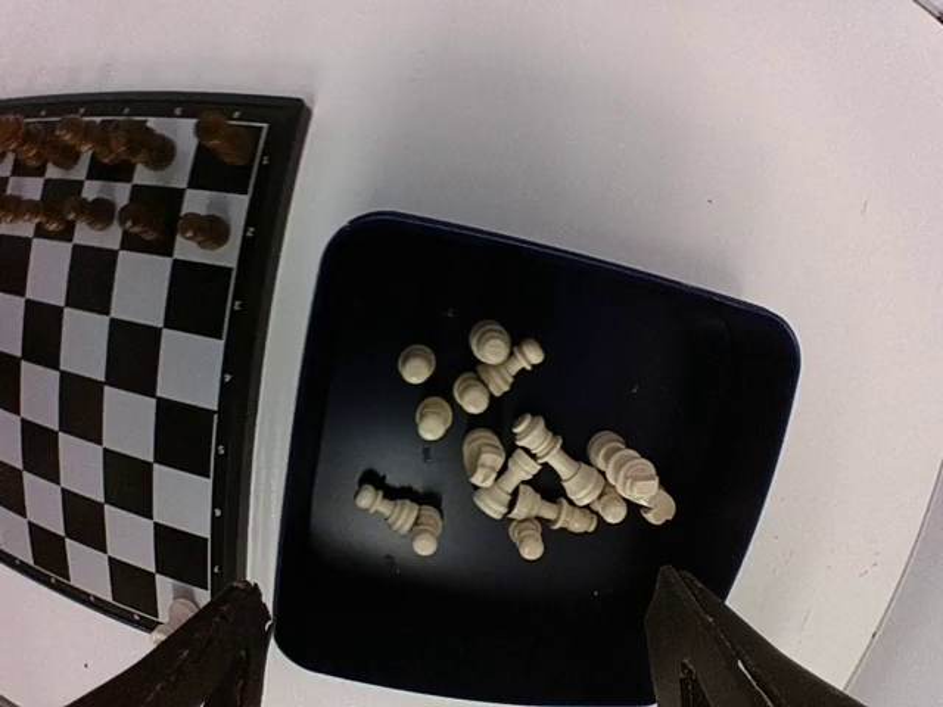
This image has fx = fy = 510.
The small square chessboard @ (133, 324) appears at a camera distance of 200 mm.
Aiming the tool tip at the small square chessboard without moving forward requires 149 mm left and 11 mm up.
The off-center distance of the cream-white pawn @ (584, 482) from the gripper centerline is 56 mm right.
The dark blue tray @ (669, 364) is located 170 mm from the end effector's fingertips.
The approach-axis offset between the TCP and the cream-white pawn @ (584, 482) is 104 mm.
